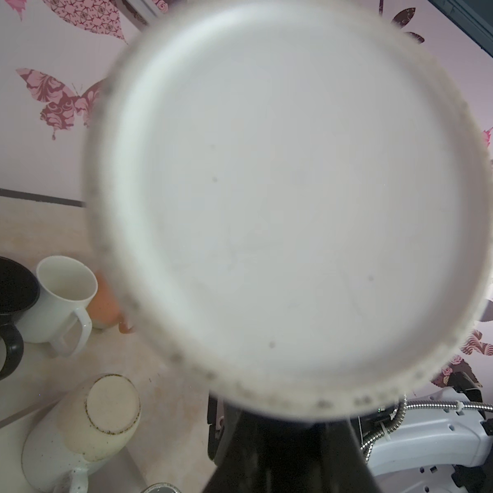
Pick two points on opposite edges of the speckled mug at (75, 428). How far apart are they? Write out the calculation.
Real span ≈ 8.3 cm
Endpoints: (51, 409), (110, 457)
Span in the image = √((110 - 51)² + (457 - 409)²) = 76 px
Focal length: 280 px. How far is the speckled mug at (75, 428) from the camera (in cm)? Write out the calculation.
Distance from the camera = focal length × real span / span in the image = 280 × 8.3 / 76 = 30.6 cm
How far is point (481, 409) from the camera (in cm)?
31.1
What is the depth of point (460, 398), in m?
0.322
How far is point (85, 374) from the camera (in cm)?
42.1
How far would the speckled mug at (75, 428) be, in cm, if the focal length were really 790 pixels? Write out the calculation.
Distance from the camera = focal length × real span / span in the image = 790 × 8.3 / 76 = 86.3 cm
